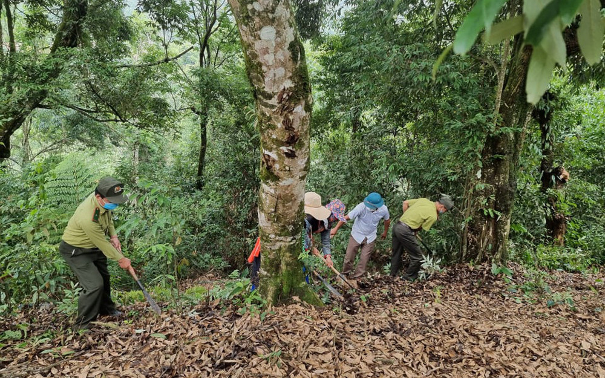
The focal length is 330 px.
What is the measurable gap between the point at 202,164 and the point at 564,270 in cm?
902

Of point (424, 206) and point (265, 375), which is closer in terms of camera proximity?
point (265, 375)

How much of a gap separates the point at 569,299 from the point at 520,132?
249 cm

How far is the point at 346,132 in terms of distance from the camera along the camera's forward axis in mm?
9297

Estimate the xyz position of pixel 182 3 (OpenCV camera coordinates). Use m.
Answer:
(-3.27, -5.05, 8.87)

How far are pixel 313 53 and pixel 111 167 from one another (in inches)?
378

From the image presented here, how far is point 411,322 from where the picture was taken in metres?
3.47

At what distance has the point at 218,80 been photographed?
855 centimetres

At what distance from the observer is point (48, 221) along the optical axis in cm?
402

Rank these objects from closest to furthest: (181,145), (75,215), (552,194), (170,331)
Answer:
(170,331) → (75,215) → (552,194) → (181,145)

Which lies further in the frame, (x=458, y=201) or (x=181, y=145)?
(x=181, y=145)

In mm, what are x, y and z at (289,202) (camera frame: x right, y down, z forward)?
(-123, 132, 3088)

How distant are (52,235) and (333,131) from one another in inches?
266

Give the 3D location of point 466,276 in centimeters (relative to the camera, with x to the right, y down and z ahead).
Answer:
(254, 136, 506)

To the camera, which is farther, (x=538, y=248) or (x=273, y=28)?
(x=538, y=248)

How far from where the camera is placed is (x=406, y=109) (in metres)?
6.55

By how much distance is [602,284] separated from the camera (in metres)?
5.31

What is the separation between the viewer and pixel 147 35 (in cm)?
1275

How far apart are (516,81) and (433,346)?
4.11 meters

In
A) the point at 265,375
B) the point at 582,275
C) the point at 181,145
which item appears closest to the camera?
the point at 265,375

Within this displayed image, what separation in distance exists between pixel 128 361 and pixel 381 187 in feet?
18.3

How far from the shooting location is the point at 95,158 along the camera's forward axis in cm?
1212

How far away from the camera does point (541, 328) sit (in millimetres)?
3494
